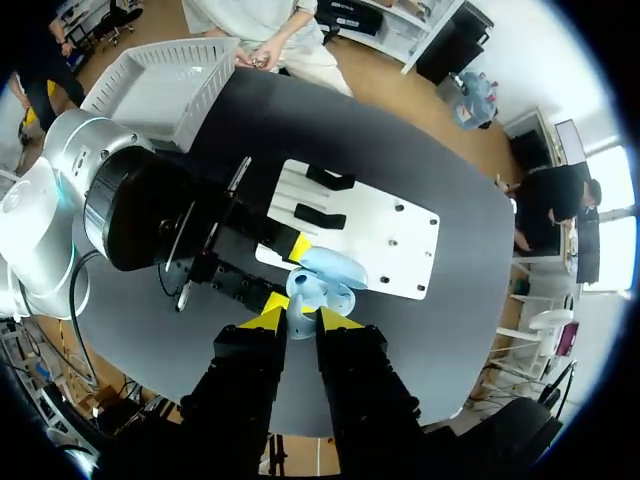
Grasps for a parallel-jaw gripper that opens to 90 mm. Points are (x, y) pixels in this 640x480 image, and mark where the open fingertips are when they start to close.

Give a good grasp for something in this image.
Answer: [[286, 209], [346, 225]]

